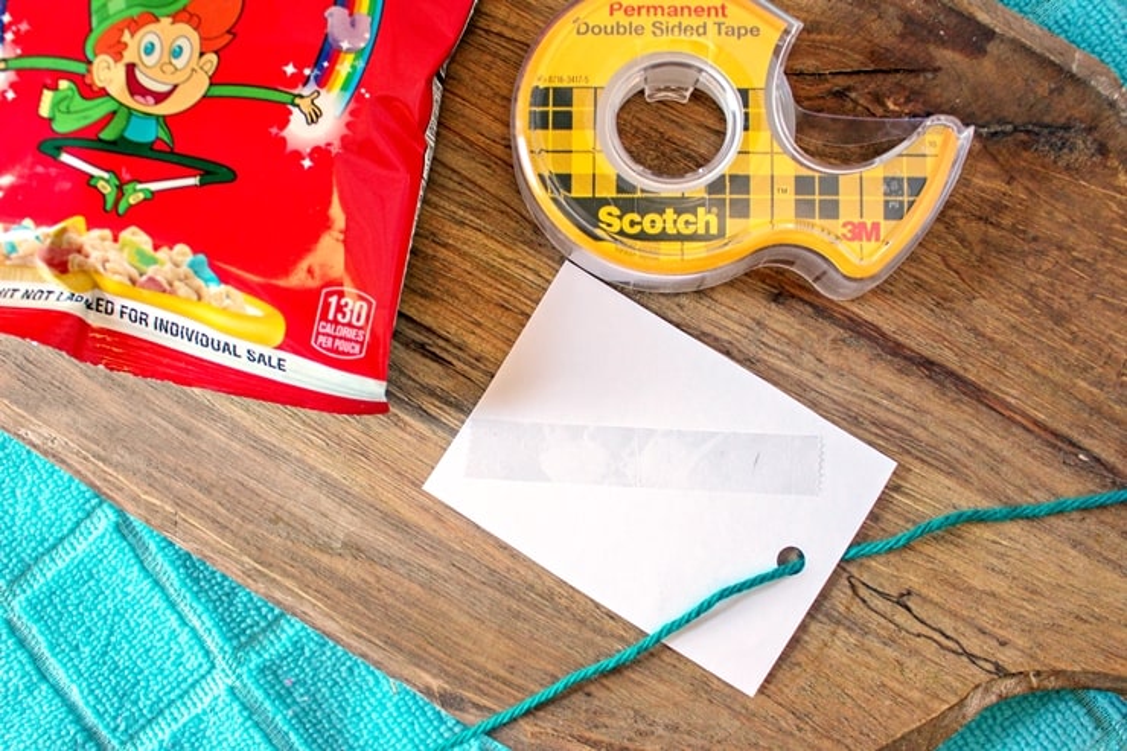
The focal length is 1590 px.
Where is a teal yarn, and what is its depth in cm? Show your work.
Location: (983, 517)
Opposite edges: (842, 556), (1126, 492)
Size in the image = sqrt((1126 - 842)**2 + (556 - 492)**2) = 291 px
True size ~ 6.2 cm
Depth = focal length * true size / size in the image = 1590 * 6.2 / 291 = 33.9 cm
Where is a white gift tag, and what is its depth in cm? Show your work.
Location: (658, 474)
Opposite edges: (494, 378), (827, 575)
Size in the image = sqrt((827 - 494)**2 + (575 - 378)**2) = 387 px
True size ~ 8.3 cm
Depth = focal length * true size / size in the image = 1590 * 8.3 / 387 = 34.1 cm
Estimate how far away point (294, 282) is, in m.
0.320
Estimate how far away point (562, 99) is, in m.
0.335
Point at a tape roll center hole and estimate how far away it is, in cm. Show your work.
Location: (670, 122)
Opposite edges: (596, 119), (742, 124)
Size in the image = sqrt((742 - 596)**2 + (124 - 119)**2) = 146 px
True size ~ 3.1 cm
Depth = focal length * true size / size in the image = 1590 * 3.1 / 146 = 33.8 cm
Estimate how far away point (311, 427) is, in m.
0.343
